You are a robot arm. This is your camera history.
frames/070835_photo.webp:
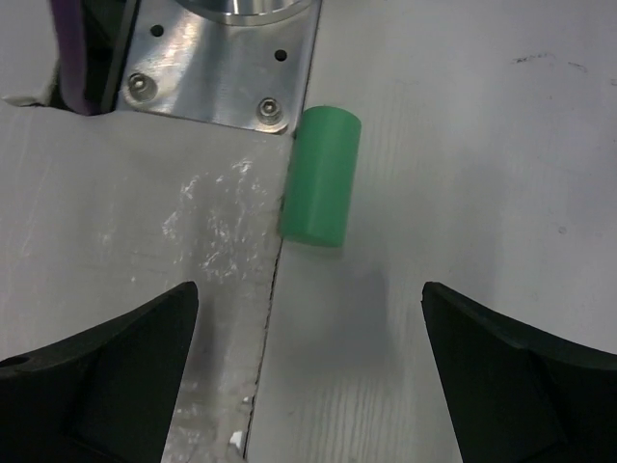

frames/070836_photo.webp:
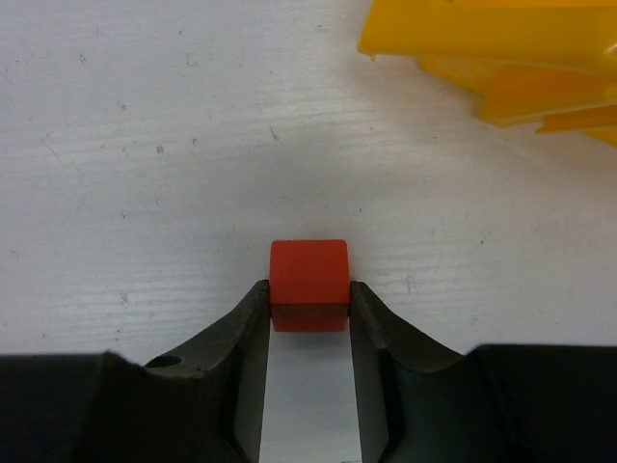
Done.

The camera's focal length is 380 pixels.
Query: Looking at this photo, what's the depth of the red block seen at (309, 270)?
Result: 139 mm
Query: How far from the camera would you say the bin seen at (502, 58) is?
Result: 84 mm
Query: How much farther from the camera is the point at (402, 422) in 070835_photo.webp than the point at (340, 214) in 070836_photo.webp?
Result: 37 mm
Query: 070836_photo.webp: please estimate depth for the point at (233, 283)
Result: 155 mm
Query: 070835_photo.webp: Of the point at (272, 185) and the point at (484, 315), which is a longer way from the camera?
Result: the point at (272, 185)
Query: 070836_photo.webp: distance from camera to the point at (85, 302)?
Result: 156 mm
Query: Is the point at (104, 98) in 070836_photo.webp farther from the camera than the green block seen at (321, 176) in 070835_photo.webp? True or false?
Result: false
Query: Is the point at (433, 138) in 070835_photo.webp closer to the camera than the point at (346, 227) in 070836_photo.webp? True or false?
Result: false
